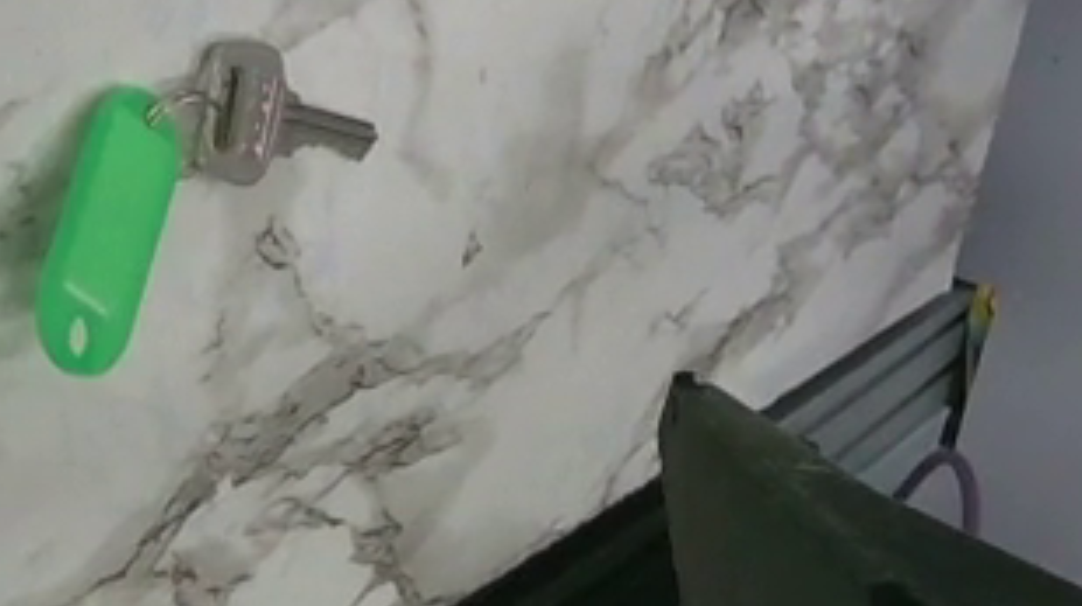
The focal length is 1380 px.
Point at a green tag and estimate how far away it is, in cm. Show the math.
Pixel: (127, 159)
Edges: (67, 368), (150, 96)
Size in the image = √((150 - 67)² + (368 - 96)²) = 284 px
Real size ≈ 4.7 cm
Depth = focal length × real size / size in the image = 1380 × 4.7 / 284 = 22.8 cm
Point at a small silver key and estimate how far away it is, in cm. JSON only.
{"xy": [250, 124], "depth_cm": 24.4}
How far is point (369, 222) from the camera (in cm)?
28.9
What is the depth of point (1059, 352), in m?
0.693
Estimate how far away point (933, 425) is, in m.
0.714
